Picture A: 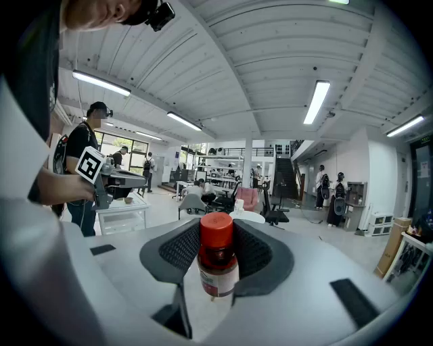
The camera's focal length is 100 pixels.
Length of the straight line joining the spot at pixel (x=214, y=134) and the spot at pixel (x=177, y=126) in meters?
1.56 m
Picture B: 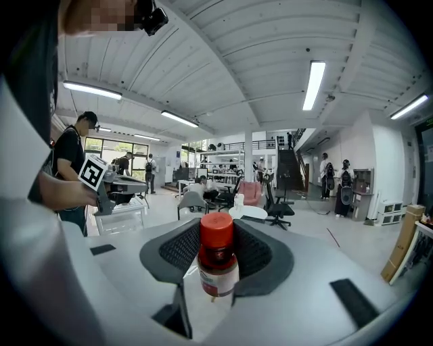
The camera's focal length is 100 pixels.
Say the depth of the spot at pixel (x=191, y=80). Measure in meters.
1.59 m
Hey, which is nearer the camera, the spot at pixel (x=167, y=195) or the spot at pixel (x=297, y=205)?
the spot at pixel (x=297, y=205)
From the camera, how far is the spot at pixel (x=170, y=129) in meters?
4.27 m
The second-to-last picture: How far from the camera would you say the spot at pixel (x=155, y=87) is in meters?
1.64 m
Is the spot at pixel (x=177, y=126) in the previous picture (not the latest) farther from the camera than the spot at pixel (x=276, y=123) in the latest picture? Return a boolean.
true
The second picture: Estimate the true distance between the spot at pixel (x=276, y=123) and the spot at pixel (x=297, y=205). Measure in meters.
2.80 m
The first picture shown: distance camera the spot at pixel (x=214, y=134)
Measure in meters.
4.29 m
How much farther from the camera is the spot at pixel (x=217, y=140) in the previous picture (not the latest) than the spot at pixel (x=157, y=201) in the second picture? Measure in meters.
0.93 m
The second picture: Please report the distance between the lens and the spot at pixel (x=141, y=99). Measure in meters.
1.79 m
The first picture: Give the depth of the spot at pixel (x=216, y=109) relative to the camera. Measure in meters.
2.51 m
